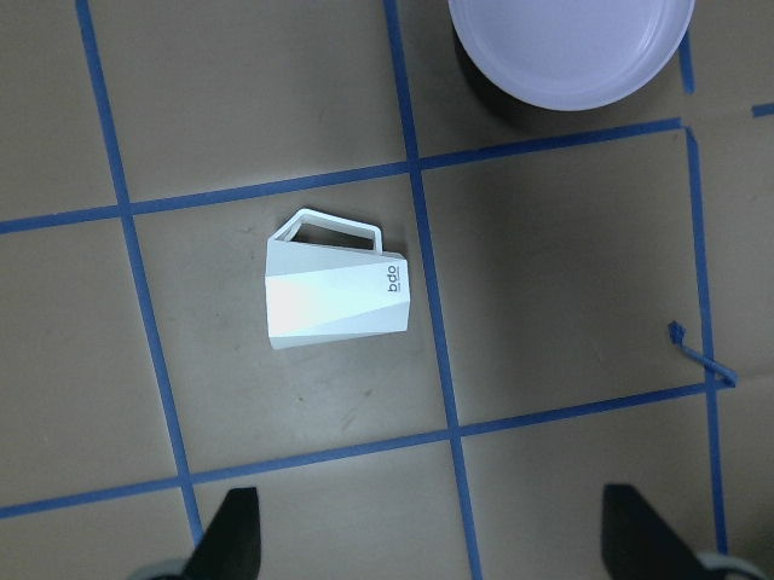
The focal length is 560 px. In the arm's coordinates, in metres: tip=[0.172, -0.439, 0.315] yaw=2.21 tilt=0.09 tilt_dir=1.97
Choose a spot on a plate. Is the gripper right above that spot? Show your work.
Plate: at (562, 54)
Going straight down, the gripper lands at: (376, 323)
Offset right in the picture ≈ 0.158 m
Offset up in the picture ≈ 0.211 m
Picture right, in the arm's axes = (cos(yaw), sin(yaw)) = (cos(2.21), sin(2.21)) = (-0.597, 0.803)
Picture up, in the arm's axes = (-sin(yaw), cos(yaw)) = (-0.803, -0.597)
Move = offset right × picture right + offset up × picture up = 0.158 × (-0.597, 0.803) + 0.211 × (-0.803, -0.597) = (-0.264, 0.001) m
New position = tip + move = (0.172, -0.439) + (-0.264, 0.001) = (-0.092, -0.438) m
Length of the move = √((-0.264)² + 0.001²) = 0.264 m
Lined up (within 0.02 m)? 0.264 ≥ 0.02, so no
